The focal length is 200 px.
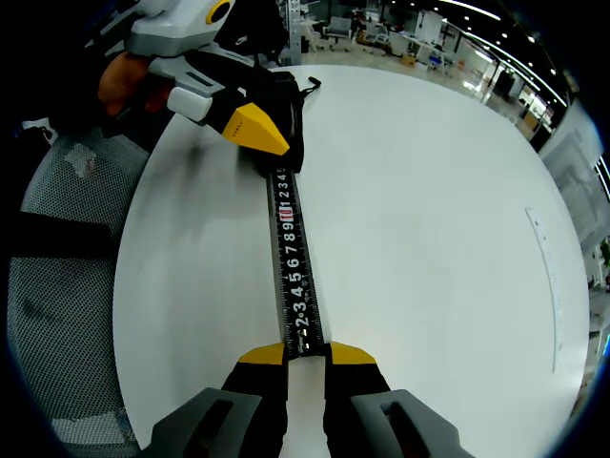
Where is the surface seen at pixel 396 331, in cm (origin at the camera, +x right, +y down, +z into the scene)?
(6.3, 6.4, 12.7)

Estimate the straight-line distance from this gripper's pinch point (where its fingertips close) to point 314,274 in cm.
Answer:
4.3

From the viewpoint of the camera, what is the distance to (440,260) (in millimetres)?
147

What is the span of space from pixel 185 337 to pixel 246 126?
16.5cm

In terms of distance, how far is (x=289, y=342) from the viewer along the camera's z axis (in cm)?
10.5

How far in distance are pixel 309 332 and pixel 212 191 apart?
0.151 m

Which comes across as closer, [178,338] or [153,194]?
[178,338]

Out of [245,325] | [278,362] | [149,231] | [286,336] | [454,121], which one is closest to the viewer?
[278,362]

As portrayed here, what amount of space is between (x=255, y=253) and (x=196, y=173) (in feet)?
0.393

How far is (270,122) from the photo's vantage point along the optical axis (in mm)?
133

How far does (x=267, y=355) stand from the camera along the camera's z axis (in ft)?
0.280

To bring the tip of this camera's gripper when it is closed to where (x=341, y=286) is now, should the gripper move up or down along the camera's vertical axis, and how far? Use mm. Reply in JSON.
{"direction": "up", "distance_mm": 31}

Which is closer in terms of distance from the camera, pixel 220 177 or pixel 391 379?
pixel 391 379

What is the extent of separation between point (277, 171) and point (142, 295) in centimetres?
17.0

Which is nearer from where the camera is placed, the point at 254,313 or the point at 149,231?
the point at 254,313

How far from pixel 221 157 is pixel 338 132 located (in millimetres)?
133

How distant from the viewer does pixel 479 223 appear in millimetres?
162

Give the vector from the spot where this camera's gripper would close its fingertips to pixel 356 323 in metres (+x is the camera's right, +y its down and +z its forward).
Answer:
(0.030, -0.006, 0.004)

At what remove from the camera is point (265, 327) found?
128mm

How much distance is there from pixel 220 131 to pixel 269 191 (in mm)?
66

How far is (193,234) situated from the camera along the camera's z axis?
6.10 inches

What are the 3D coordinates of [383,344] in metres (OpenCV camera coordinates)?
(0.053, 0.072, 0.123)

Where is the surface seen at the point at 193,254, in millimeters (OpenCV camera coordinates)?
(-95, 9, 148)

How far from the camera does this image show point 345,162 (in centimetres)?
18.4

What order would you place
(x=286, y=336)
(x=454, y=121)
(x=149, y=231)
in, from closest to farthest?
(x=286, y=336) → (x=149, y=231) → (x=454, y=121)

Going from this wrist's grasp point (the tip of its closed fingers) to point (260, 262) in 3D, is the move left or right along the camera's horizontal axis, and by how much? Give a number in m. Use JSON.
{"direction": "left", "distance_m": 0.039}

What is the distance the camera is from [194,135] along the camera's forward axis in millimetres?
212
